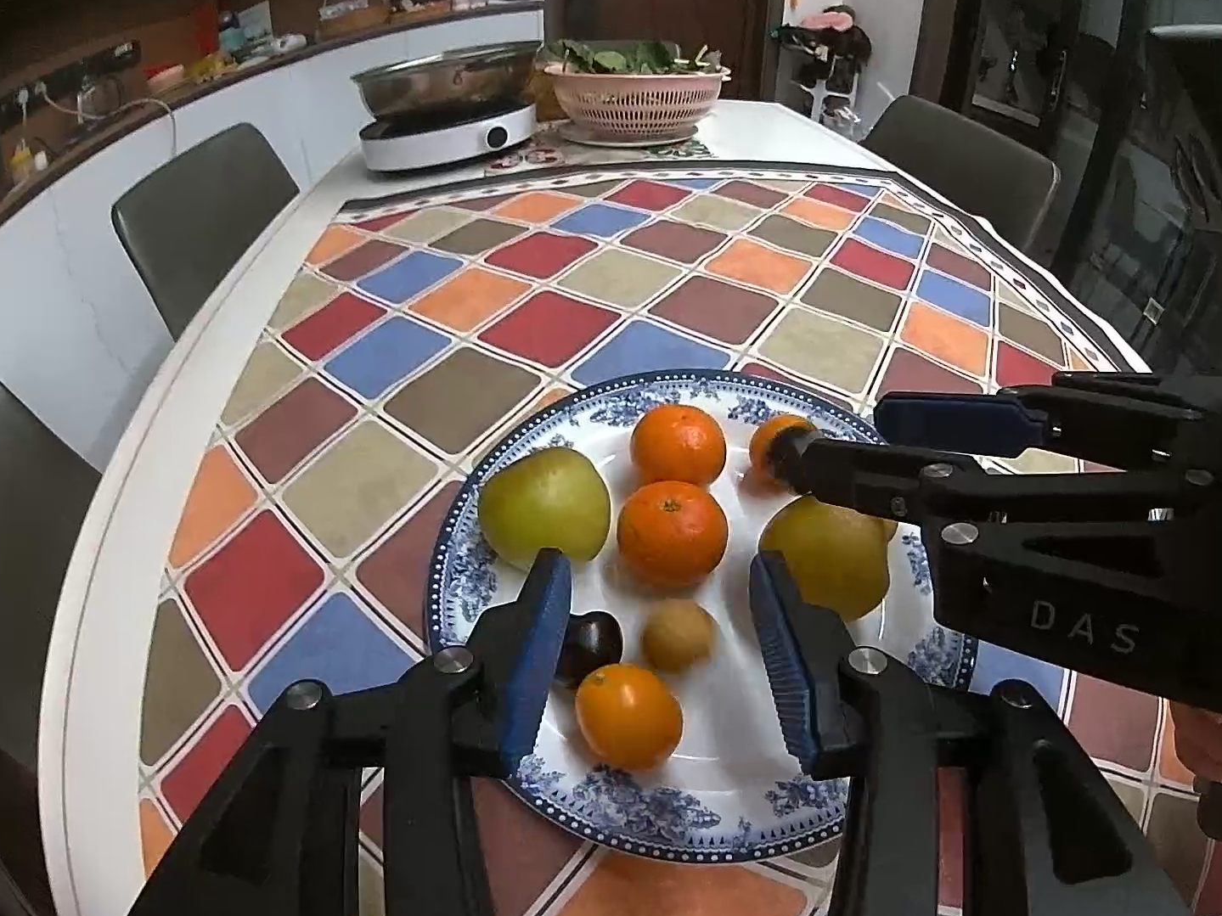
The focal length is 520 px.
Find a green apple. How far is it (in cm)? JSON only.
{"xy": [549, 499], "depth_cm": 17.1}
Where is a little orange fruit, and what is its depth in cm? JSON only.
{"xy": [677, 441], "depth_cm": 20.7}
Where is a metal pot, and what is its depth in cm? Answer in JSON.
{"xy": [455, 81], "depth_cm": 47.2}
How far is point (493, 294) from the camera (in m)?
0.342
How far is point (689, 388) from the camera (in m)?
0.260
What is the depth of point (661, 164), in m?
0.560
